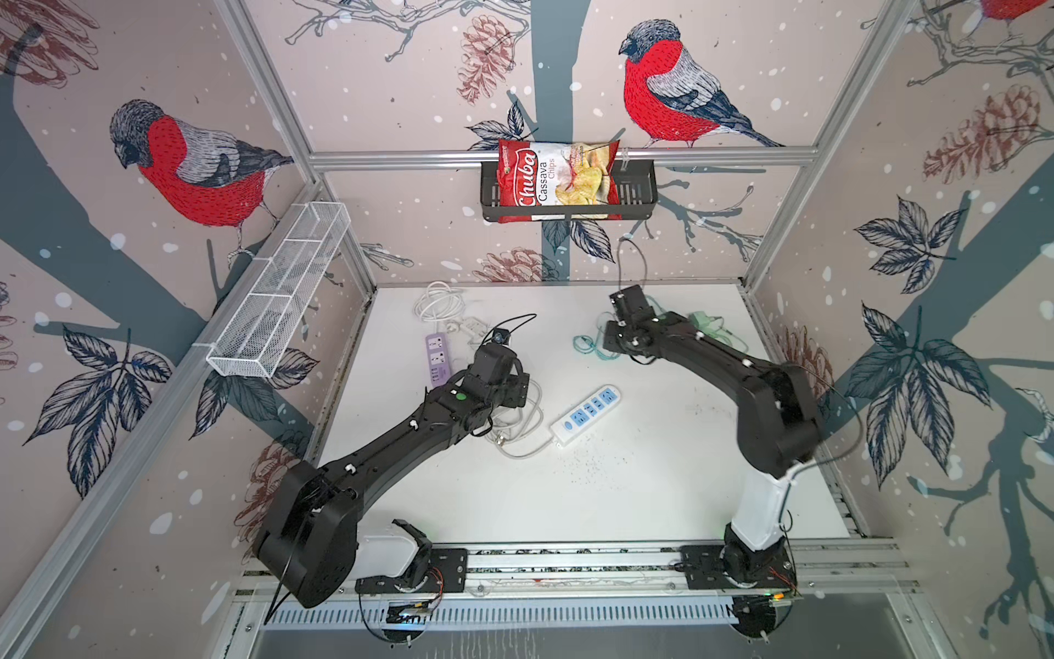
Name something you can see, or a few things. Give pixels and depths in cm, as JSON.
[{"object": "white coiled charger cable", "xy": [446, 303], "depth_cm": 119.5}, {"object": "red cassava chips bag", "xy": [530, 172], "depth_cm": 90.9}]
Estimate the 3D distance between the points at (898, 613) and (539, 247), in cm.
109.1
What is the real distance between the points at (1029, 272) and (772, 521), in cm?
50.0
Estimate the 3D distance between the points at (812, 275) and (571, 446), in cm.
73.4
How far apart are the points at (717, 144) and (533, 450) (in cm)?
85.0
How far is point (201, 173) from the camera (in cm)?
68.5
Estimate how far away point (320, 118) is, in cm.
91.3
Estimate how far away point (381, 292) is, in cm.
124.4
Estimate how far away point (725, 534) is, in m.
0.684
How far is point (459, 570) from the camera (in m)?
0.738
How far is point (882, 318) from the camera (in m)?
0.789
